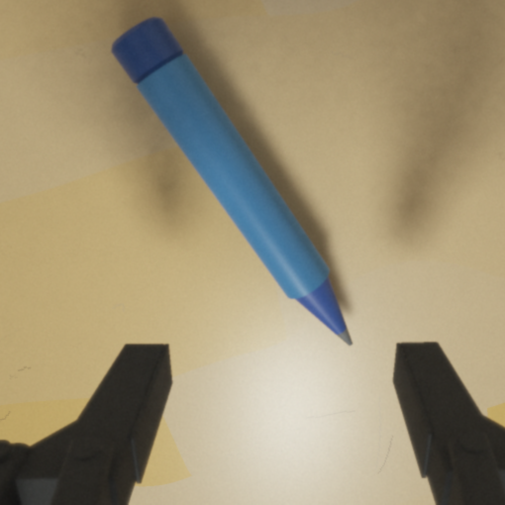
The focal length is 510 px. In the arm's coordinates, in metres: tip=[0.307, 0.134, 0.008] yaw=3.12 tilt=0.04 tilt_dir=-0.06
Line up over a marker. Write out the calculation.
Marker: pixel (228, 166)
Spot straight below the gripper: (288, 301)
Error right in the image ≈ -0.014 m
Error up in the image ≈ 0.045 m
Image right, in the arm's axes = (cos(yaw), sin(yaw)) = (cos(3.12), sin(3.12)) = (-1.000, 0.022)
Image up, in the arm's axes = (-sin(yaw), cos(yaw)) = (-0.022, -1.000)
Move = error right × image right + error up × image up = -0.014 × (-1.000, 0.022) + 0.045 × (-0.022, -1.000) = (0.013, -0.045) m
Target = tip + move = (0.307, 0.134) + (0.013, -0.045) = (0.320, 0.089) m
Length of the move = √(0.013² + (-0.045)²) = 0.047 m
Lined up to begin with (within 0.02 m)? 0.047 ≥ 0.02, so no
